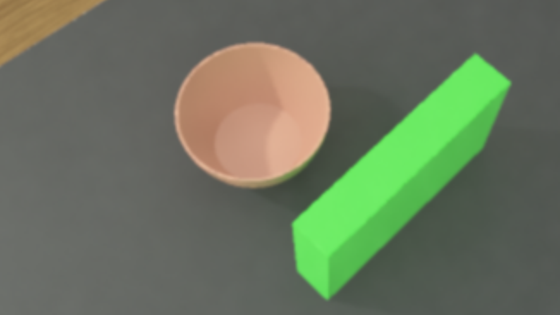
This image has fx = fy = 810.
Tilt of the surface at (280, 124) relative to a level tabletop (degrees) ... 0
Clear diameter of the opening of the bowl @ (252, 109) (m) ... 0.10
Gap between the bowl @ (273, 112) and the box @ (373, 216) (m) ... 0.04
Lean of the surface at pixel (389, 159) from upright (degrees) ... 90
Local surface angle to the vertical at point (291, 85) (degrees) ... 23
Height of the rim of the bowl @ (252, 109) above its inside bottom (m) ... 0.05
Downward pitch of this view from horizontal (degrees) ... 66
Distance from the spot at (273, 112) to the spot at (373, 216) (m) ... 0.16
